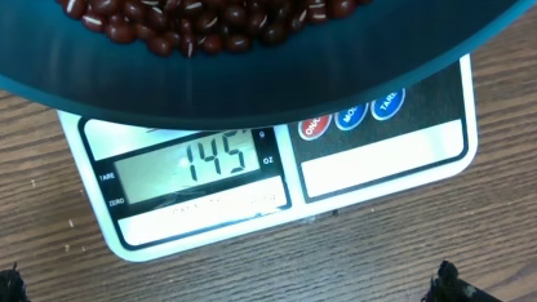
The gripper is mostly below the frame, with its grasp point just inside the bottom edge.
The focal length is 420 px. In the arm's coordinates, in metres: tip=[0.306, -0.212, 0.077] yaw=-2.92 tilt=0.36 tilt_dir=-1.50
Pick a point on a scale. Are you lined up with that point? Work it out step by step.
Scale: pixel (189, 187)
Going straight down, the gripper lands at: (222, 216)
Offset right in the picture: about -0.014 m
Offset up in the picture: about 0.012 m
Picture right, in the arm's axes = (cos(yaw), sin(yaw)) = (cos(-2.92), sin(-2.92)) = (-0.976, -0.220)
Picture up, in the arm's axes = (-sin(yaw), cos(yaw)) = (0.220, -0.976)
Move = offset right * picture right + offset up * picture up = -0.014 * (-0.976, -0.220) + 0.012 * (0.220, -0.976) = (0.016, -0.009) m
New position = tip + move = (0.306, -0.212) + (0.016, -0.009) = (0.322, -0.221) m
Length of the move = sqrt(0.016^2 + (-0.009)^2) = 0.018 m
Lined up (within 0.02 m)? 0.018 < 0.02, so yes
